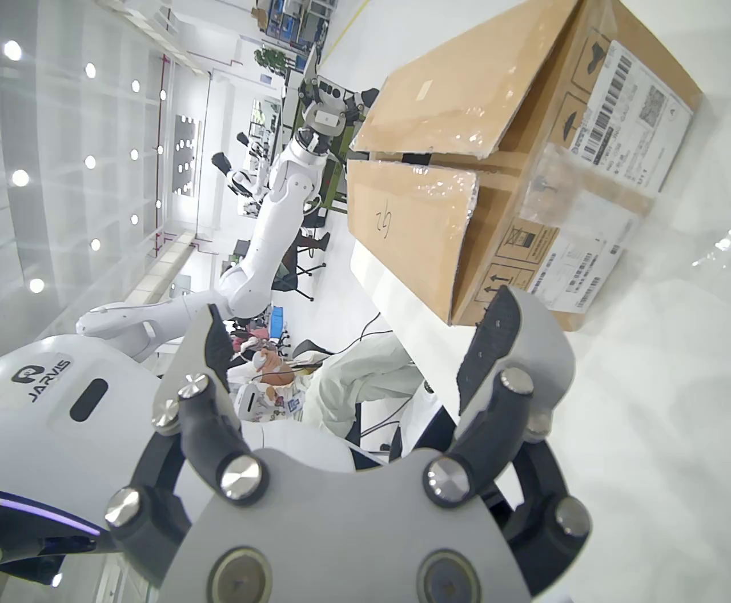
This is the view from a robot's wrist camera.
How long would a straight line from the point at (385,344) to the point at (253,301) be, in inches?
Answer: 19in
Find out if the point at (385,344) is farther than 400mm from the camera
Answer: yes
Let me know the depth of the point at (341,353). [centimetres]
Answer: 103cm
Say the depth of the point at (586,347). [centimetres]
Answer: 26cm
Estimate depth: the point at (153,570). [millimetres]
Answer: 51mm
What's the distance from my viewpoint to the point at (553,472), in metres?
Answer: 0.07m
